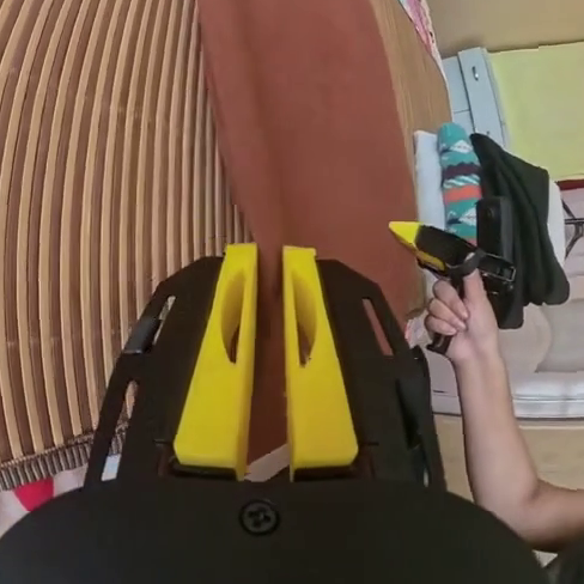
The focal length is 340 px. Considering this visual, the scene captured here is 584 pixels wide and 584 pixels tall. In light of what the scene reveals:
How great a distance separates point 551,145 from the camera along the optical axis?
6.822 feet

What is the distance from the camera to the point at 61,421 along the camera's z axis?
0.147 meters

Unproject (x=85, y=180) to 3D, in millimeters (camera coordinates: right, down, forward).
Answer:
(-114, -60, 158)

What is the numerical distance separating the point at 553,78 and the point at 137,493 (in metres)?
3.341

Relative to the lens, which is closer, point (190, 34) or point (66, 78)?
point (66, 78)

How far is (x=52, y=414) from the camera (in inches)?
5.58

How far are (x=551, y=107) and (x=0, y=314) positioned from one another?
326.1cm

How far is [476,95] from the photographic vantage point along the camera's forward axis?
220.1cm

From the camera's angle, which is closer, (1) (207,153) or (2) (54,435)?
(2) (54,435)

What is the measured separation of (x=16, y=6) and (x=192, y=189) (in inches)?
6.60

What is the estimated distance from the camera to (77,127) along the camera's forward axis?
15.0 cm

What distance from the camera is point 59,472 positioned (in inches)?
5.70

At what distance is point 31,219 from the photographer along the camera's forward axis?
0.134 m

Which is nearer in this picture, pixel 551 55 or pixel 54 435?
pixel 54 435

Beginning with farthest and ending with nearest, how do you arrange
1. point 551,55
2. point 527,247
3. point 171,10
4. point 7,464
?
point 551,55 → point 527,247 → point 171,10 → point 7,464

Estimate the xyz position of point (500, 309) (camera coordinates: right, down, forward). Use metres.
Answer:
(0.488, 0.050, 0.708)

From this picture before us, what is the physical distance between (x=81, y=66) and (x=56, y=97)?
0.028 m

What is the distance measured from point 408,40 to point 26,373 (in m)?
1.244

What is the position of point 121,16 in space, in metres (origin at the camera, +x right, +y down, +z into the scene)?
(-0.113, -0.181, 0.159)

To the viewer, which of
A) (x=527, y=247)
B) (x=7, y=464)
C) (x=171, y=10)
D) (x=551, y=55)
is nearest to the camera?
(x=7, y=464)

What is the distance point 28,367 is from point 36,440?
0.039 meters

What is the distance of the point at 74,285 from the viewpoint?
6.16 inches

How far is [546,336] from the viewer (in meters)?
2.603
